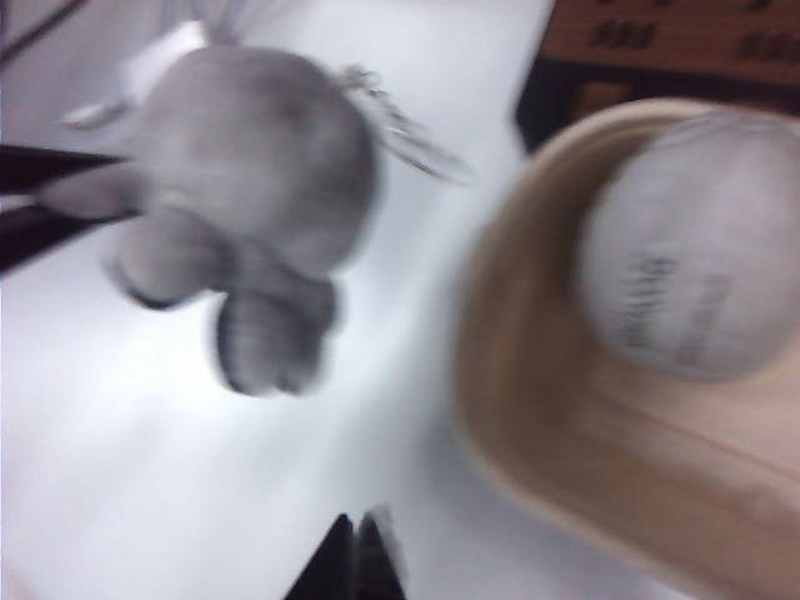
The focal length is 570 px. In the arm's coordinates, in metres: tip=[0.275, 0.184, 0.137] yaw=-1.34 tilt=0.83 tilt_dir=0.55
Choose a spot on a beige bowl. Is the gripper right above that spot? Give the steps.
Beige bowl: pixel (670, 471)
Spot straight below the gripper: (490, 474)
Error right in the image ≈ 0.057 m
Error up in the image ≈ 0.004 m
Image right, in the arm's axes = (cos(yaw), sin(yaw)) = (cos(-1.34), sin(-1.34)) = (0.229, -0.973)
Image up, in the arm's axes = (-sin(yaw), cos(yaw)) = (0.973, 0.229)
Move = error right * image right + error up * image up = 0.057 * (0.229, -0.973) + 0.004 * (0.973, 0.229) = (0.017, -0.055) m
Goal = tip + move = (0.275, 0.184) + (0.017, -0.055) = (0.292, 0.129) m
Length of the move = sqrt(0.017^2 + (-0.055)^2) = 0.058 m
Lined up (within 0.02 m)? 0.058 >= 0.02, so no
